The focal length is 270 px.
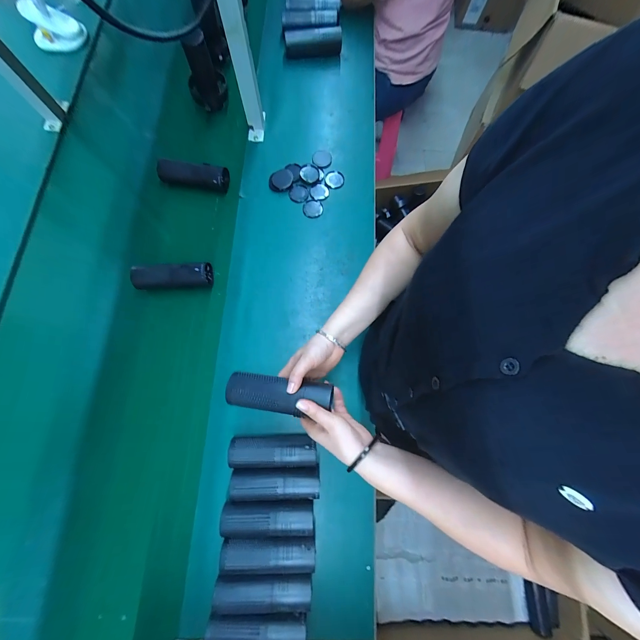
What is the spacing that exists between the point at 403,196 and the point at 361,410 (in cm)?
92.8

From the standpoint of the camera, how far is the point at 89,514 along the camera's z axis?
1.767 feet

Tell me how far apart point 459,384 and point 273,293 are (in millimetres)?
500

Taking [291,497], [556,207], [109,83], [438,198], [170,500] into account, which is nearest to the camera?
[556,207]

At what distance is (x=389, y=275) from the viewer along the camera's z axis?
419 millimetres

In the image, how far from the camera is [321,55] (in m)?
0.807

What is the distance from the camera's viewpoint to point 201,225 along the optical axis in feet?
4.163

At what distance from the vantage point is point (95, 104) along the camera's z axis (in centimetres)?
94.3

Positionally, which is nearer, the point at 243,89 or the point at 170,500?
the point at 170,500

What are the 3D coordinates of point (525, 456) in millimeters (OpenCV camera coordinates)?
(135, 90, 180)

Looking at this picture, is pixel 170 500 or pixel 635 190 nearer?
pixel 635 190

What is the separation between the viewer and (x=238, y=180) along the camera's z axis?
965mm

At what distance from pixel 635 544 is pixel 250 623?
1.831 feet

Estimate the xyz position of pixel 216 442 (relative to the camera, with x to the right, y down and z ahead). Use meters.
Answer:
(-0.227, 0.269, 0.604)

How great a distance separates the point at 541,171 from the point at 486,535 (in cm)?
35.8

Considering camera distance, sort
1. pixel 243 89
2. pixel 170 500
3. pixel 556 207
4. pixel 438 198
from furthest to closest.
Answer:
pixel 243 89
pixel 170 500
pixel 438 198
pixel 556 207

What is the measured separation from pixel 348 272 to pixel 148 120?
932mm

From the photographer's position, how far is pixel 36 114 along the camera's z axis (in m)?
0.699

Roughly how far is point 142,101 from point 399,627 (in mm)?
1799

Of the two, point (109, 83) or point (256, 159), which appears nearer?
point (256, 159)

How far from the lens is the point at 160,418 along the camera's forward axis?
0.624 metres

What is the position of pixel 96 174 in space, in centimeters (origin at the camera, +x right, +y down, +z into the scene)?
(-79.2, -51.7, 97.2)

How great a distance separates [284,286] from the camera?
0.649 m
